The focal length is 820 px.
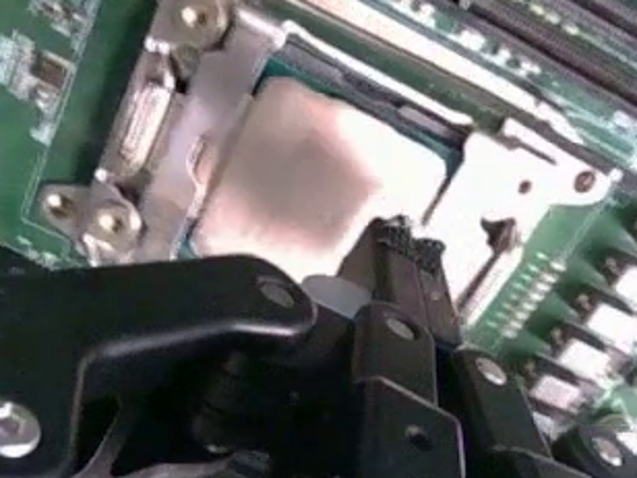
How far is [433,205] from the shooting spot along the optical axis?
6.49 inches

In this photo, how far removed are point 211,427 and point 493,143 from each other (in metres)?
0.084

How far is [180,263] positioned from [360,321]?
0.027 metres

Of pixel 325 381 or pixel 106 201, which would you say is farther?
pixel 106 201

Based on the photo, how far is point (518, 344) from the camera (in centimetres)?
18.6

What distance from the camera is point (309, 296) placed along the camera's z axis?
11.8 centimetres

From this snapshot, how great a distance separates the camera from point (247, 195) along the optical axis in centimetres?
16.5

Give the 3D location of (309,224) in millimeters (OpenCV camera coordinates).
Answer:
(-2, -3, 166)

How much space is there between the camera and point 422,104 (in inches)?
6.24

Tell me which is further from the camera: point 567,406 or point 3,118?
point 567,406

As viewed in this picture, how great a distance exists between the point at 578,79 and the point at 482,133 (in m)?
0.020

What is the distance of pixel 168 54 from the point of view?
15.8 cm

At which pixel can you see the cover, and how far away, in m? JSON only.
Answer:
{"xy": [193, 118], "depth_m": 0.160}

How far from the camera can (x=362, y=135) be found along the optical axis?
15.8cm

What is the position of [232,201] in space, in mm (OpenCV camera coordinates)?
(-17, -7, 166)

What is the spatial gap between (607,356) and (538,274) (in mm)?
24

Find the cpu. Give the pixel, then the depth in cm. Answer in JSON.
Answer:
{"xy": [313, 170], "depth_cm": 16.2}

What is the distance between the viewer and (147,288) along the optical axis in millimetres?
101

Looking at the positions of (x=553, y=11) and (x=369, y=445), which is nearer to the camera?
(x=369, y=445)
